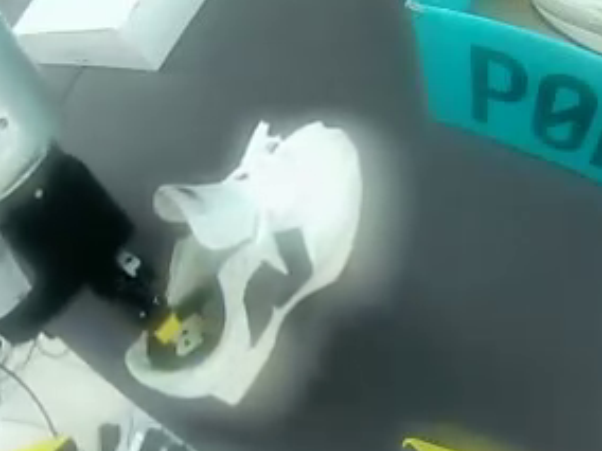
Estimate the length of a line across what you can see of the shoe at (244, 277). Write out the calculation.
Real size ≈ 24.5 cm
Opposite edges: (222, 398), (271, 131)
Size in pixels = √((271 - 222)² + (398 - 131)²) = 271 px
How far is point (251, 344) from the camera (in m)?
0.39
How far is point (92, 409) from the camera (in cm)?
148.2
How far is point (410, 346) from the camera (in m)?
0.37
